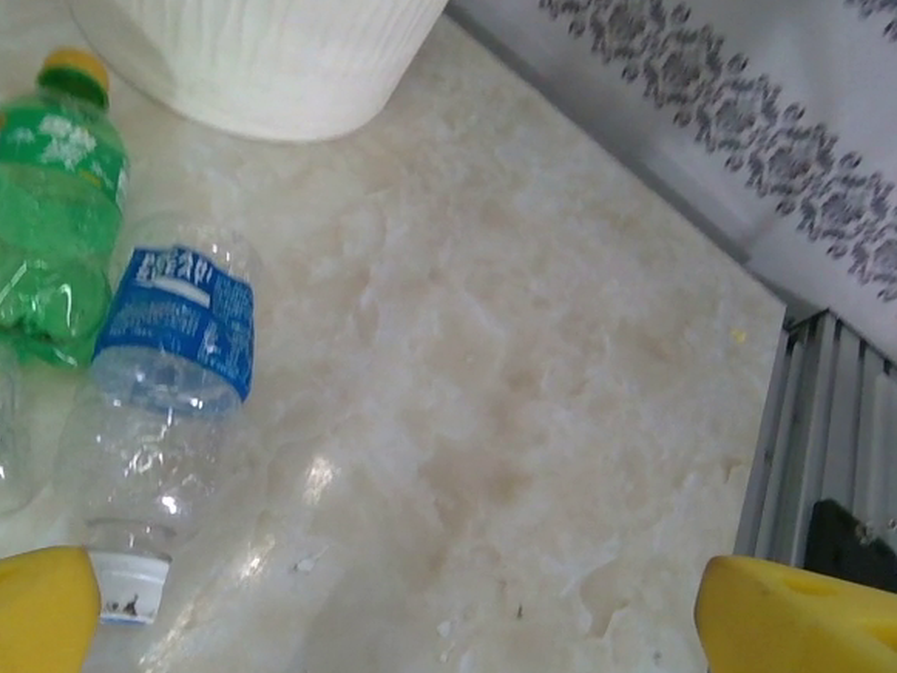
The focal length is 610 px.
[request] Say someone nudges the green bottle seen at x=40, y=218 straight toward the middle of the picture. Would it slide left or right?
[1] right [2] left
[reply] [1]
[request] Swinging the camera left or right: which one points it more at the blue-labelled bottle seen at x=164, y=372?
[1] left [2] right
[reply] [1]
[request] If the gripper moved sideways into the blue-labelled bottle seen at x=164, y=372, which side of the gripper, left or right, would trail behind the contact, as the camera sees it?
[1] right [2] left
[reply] [1]
